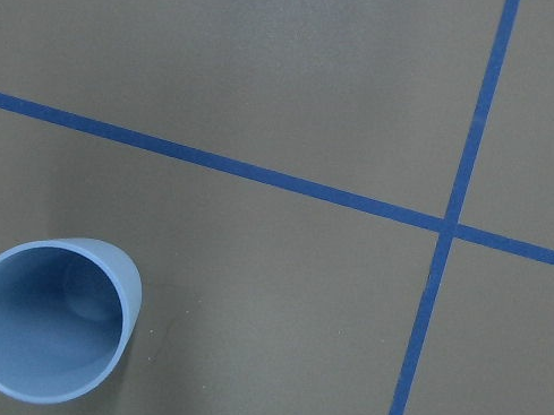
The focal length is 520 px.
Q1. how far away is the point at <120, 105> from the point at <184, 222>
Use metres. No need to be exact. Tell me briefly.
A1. Measured in 3D, the distance from the point at <184, 222> to the point at <120, 105> is 0.09m.

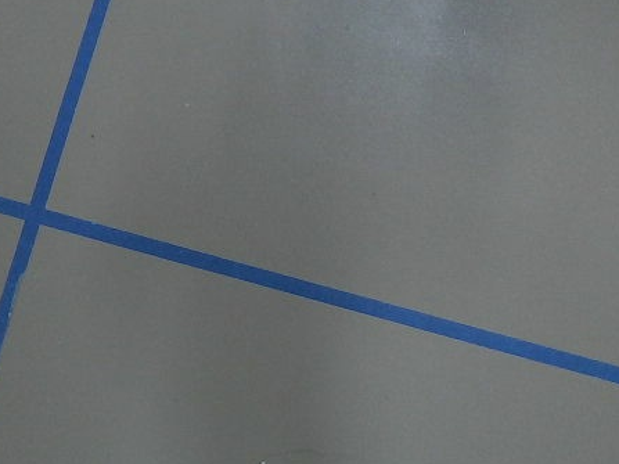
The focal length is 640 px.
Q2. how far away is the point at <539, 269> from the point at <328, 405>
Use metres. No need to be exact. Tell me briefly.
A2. Measured in 3D, the distance from the point at <328, 405> to the point at <539, 269> is 0.15m.

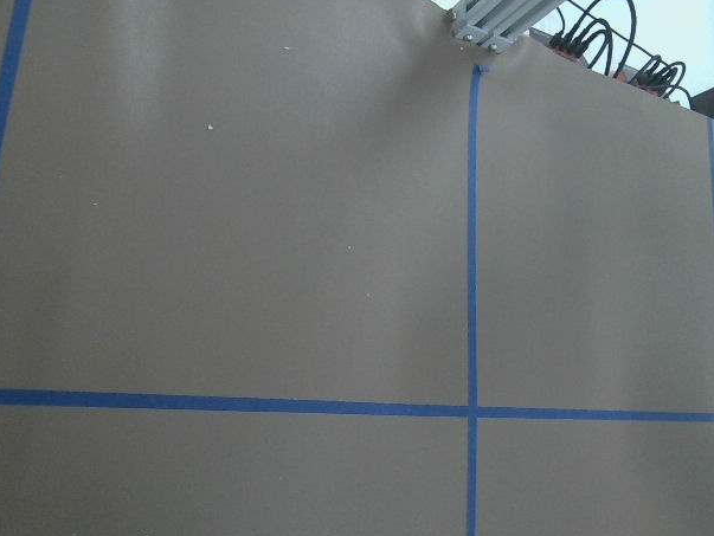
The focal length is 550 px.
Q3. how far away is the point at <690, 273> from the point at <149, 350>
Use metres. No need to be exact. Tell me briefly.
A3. Measured in 3D, the distance from the point at <149, 350> to the point at <690, 273> is 0.63m.

